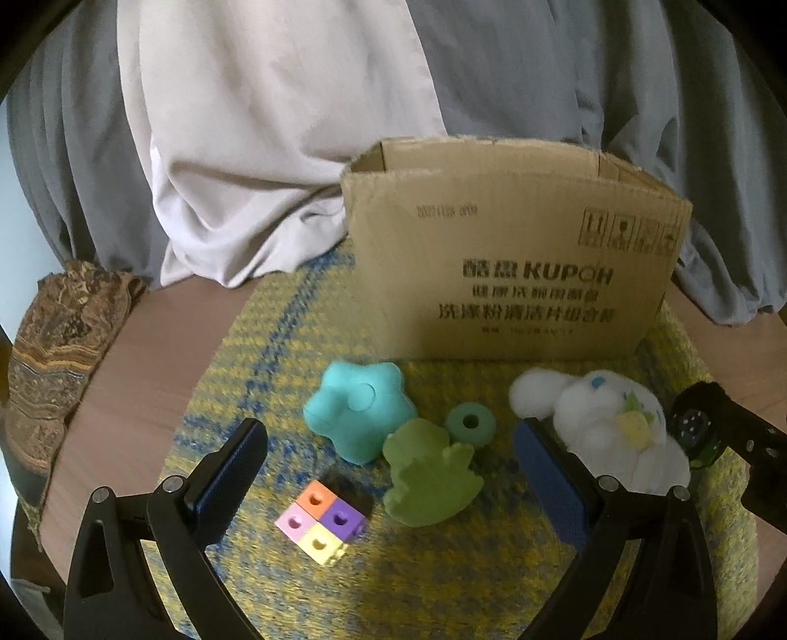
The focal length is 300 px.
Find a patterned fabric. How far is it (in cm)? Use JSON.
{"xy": [476, 574], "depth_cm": 12.4}
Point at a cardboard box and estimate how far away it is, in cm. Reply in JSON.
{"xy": [493, 249], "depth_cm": 16.1}
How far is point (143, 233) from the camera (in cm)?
46.0
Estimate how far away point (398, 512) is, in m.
0.139
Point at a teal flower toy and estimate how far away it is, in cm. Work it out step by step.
Location: (359, 405)
Opposite edges: (327, 437), (396, 366)
Apparent size = √((396 - 327)² + (437 - 366)²) = 99 px
True size ≈ 6.9 cm
Distance = focal length · true size / apparent size = 300 · 6.9 / 99 = 20.9 cm
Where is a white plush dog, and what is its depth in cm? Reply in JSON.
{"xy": [608, 418], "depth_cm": 12.0}
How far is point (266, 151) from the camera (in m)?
0.301
